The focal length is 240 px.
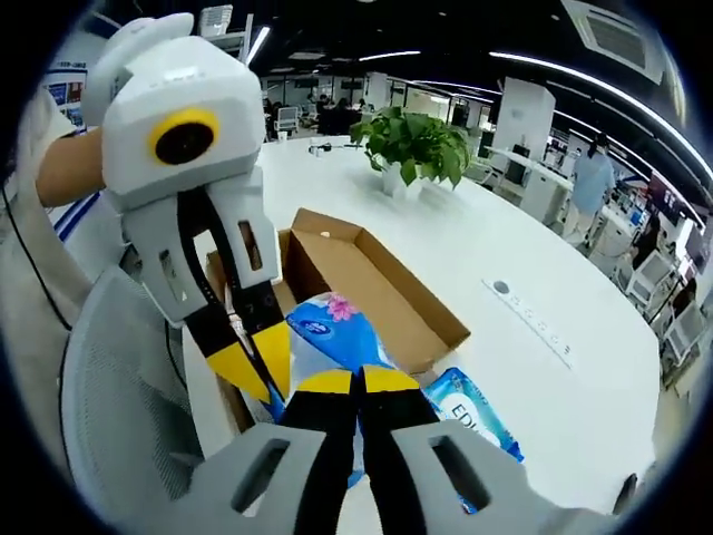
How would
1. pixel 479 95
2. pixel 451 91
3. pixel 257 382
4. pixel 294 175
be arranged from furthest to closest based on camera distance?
pixel 451 91 → pixel 479 95 → pixel 294 175 → pixel 257 382

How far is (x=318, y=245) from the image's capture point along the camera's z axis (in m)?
0.384

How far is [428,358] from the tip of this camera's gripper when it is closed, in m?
0.167

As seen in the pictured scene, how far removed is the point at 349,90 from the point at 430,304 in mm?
7004

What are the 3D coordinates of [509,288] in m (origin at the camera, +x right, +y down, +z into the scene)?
(0.335, 0.056, 0.439)

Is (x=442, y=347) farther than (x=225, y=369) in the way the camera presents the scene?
Yes

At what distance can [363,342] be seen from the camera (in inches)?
5.91

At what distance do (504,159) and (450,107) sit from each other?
2645 millimetres

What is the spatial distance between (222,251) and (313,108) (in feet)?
22.213

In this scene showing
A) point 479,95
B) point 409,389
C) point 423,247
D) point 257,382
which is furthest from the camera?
point 479,95

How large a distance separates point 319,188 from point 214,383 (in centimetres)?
66.2

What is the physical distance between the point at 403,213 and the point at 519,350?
47.2 cm

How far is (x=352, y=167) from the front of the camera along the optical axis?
0.964m

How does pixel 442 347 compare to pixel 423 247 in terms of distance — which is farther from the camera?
pixel 423 247

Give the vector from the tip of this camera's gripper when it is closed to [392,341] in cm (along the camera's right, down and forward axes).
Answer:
(2.9, 3.6, 13.3)

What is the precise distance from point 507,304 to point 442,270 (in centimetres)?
15.9

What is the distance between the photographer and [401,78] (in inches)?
198.21

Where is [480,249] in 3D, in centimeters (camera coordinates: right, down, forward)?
(31.6, -3.6, 54.7)

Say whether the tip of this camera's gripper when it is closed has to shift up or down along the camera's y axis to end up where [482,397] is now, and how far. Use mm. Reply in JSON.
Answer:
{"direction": "down", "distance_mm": 111}

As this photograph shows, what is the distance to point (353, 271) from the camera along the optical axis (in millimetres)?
375

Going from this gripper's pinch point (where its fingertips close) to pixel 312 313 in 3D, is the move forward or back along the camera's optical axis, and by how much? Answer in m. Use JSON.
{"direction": "forward", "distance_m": 0.033}

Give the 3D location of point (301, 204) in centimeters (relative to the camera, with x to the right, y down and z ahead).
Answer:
(-16.5, -17.0, 65.6)

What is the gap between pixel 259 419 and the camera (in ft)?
0.572

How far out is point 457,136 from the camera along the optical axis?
57.9 centimetres

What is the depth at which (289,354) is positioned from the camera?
0.374 ft

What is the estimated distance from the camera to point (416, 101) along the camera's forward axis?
5.353 metres

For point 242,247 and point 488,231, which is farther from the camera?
point 488,231
